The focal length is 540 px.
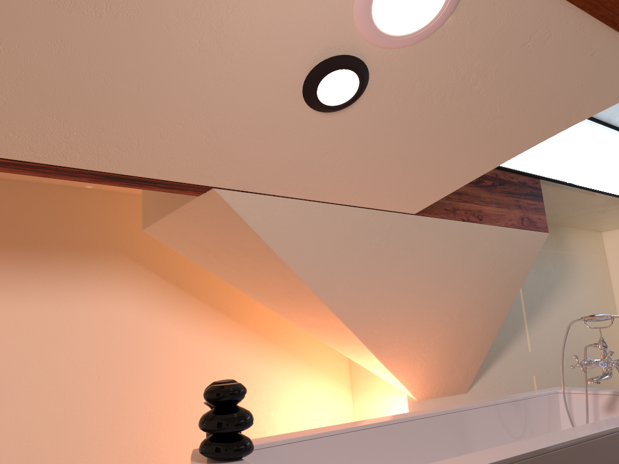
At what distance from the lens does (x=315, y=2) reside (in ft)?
5.17

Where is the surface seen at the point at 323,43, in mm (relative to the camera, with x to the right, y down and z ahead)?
(43, -665, 1695)

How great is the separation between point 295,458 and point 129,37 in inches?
54.4

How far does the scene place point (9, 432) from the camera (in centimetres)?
263

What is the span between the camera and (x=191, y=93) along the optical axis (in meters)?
1.67

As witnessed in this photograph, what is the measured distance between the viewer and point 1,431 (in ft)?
8.57

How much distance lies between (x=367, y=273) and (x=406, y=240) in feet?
0.85

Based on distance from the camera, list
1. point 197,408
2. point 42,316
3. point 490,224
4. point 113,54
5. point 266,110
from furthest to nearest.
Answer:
point 197,408 > point 490,224 > point 42,316 > point 266,110 > point 113,54

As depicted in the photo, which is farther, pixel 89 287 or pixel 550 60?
pixel 89 287

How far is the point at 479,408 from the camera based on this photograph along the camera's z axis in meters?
2.36

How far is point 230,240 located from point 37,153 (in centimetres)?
90

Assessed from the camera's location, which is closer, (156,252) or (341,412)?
(156,252)

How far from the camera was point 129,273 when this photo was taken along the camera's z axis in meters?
3.11

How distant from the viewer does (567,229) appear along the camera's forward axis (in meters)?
5.07

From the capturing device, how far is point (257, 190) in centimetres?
211

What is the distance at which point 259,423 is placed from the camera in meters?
3.43

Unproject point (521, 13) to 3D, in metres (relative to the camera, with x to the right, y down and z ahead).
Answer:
(0.74, -0.83, 1.85)

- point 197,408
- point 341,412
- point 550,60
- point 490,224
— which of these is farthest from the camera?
point 341,412

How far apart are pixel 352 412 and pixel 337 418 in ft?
0.49

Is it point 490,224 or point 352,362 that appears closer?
point 490,224

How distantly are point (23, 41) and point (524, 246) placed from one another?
111 inches

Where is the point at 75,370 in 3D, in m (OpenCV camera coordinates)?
(-1.25, 0.62, 2.85)

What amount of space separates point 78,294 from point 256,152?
156cm
